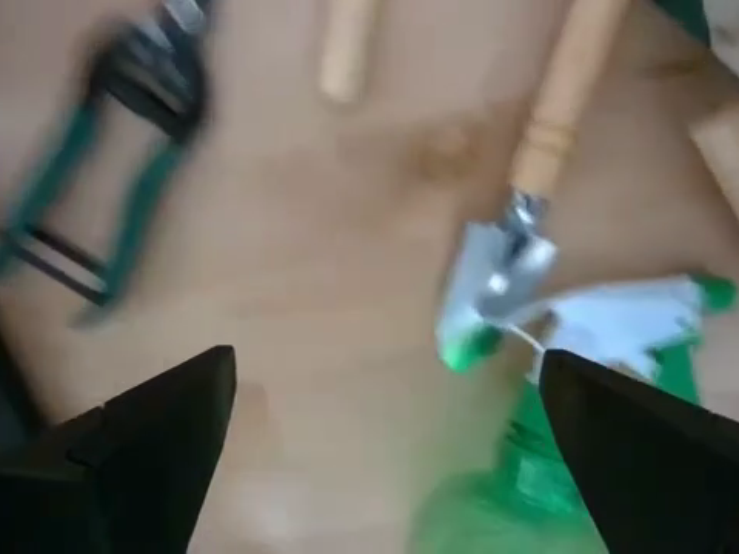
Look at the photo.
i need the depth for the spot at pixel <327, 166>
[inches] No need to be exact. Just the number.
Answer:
8
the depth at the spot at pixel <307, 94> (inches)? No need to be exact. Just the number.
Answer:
7
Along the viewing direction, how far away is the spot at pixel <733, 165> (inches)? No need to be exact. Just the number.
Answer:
7
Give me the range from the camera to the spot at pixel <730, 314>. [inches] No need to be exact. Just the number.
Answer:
8
